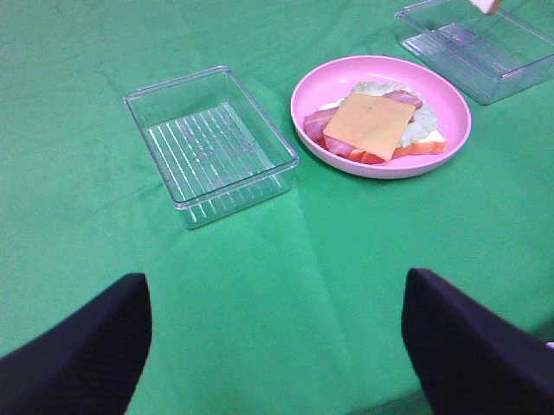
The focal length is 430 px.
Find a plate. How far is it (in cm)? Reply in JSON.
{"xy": [330, 82], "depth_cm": 57.3}
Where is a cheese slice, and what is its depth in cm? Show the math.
Location: (370, 123)
Edge pixels: (339, 107), (402, 134)
Apparent size = √((402 − 339)² + (134 − 107)²) = 69 px
True size ≈ 8.0 cm
Depth = focal length × true size ÷ apparent size = 430 × 8.0 ÷ 69 = 49.9 cm
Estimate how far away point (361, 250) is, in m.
0.418
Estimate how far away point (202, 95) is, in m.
0.547
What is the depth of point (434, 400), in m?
0.103
